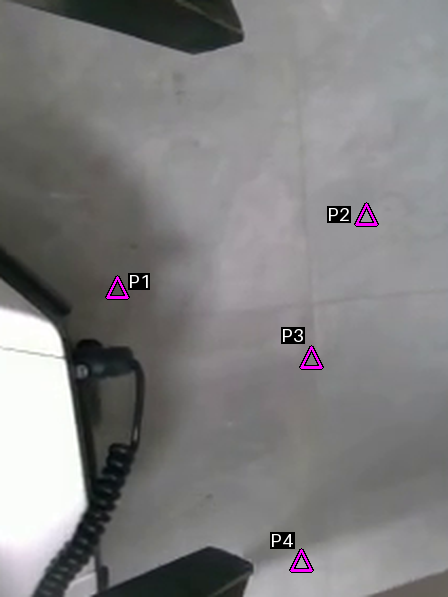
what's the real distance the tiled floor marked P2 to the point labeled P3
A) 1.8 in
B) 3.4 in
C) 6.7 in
C
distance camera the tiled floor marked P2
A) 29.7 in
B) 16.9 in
A
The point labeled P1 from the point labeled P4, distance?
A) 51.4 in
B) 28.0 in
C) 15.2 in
C
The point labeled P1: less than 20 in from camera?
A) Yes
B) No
B
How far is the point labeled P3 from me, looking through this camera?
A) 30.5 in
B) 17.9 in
A
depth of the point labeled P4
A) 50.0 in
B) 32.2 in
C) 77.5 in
B
